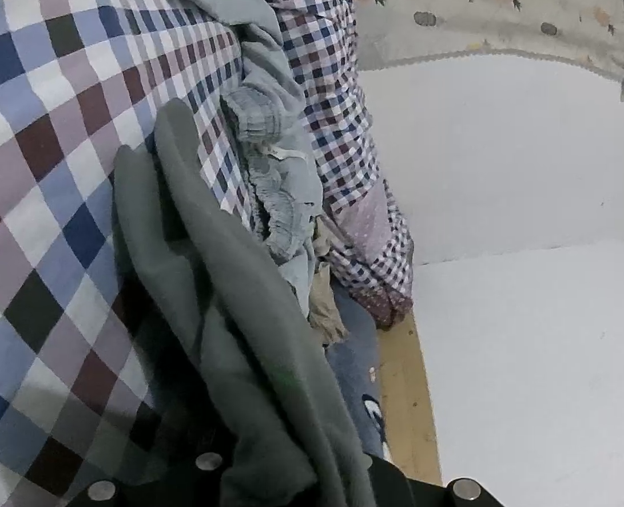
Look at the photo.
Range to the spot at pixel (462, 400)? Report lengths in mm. In camera coordinates, the spot at pixel (462, 400) has a depth of 1251 mm.
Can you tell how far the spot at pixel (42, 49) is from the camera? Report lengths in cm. The spot at pixel (42, 49) has a depth from the camera of 10.1 cm.
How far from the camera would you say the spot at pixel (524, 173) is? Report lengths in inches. The camera is separated from the spot at pixel (524, 173) by 57.6 in.
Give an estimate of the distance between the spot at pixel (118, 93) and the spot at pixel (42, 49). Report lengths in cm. A straight line from the spot at pixel (118, 93) to the spot at pixel (42, 49) would be 6.1 cm long.
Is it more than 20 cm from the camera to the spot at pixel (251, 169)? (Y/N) Y.
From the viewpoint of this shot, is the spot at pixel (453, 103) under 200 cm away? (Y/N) Y.
